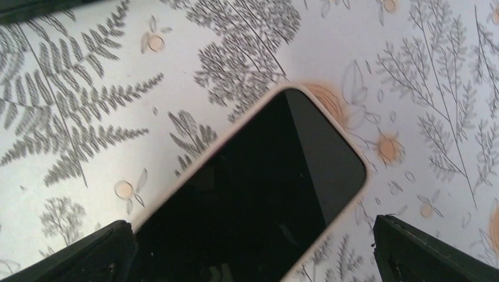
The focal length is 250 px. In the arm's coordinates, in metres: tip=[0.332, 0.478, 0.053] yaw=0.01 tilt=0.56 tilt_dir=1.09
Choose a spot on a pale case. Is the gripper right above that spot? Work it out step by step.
Pale case: at (369, 175)
Spot straight below the gripper: (241, 216)
Offset right in the image ≈ 0.070 m
Offset up in the image ≈ 0.018 m
Image right, in the arm's axes = (cos(yaw), sin(yaw)) = (cos(0.01), sin(0.01)) = (1.000, 0.010)
Image up, in the arm's axes = (-sin(yaw), cos(yaw)) = (-0.010, 1.000)
Move = offset right × image right + offset up × image up = 0.070 × (1.000, 0.010) + 0.018 × (-0.010, 1.000) = (0.070, 0.019) m
Target = tip + move = (0.332, 0.478) + (0.070, 0.019) = (0.402, 0.497) m
Length of the move = √(0.070² + 0.019²) = 0.073 m
Lined up (within 0.02 m)? 0.073 ≥ 0.02, so no
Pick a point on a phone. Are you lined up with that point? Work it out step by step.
Phone: at (259, 194)
Spot straight below the gripper: (241, 216)
Offset right in the image ≈ 0.009 m
Offset up in the image ≈ 0.010 m
Image right, in the arm's axes = (cos(yaw), sin(yaw)) = (cos(0.01), sin(0.01)) = (1.000, 0.010)
Image up, in the arm's axes = (-sin(yaw), cos(yaw)) = (-0.010, 1.000)
Move = offset right × image right + offset up × image up = 0.009 × (1.000, 0.010) + 0.010 × (-0.010, 1.000) = (0.009, 0.010) m
Target = tip + move = (0.332, 0.478) + (0.009, 0.010) = (0.341, 0.488) m
Length of the move = √(0.009² + 0.010²) = 0.013 m
Lined up (within 0.02 m)? 0.013 < 0.02, so yes
